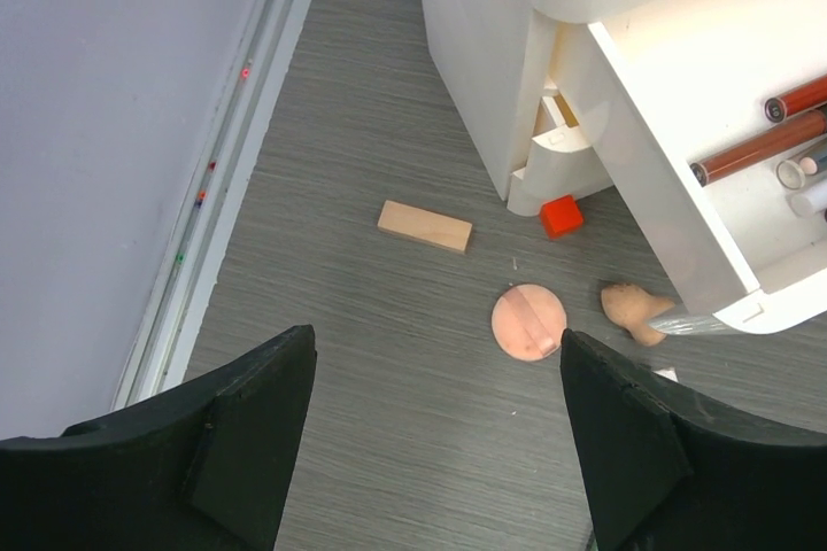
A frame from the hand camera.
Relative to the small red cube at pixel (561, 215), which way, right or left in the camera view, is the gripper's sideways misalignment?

Left.

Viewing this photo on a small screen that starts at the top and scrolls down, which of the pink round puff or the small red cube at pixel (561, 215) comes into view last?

The pink round puff.

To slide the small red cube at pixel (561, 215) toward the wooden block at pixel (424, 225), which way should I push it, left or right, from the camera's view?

Left.

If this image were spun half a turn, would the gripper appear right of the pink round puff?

Yes.

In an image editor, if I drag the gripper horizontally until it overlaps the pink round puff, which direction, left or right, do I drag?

Right.

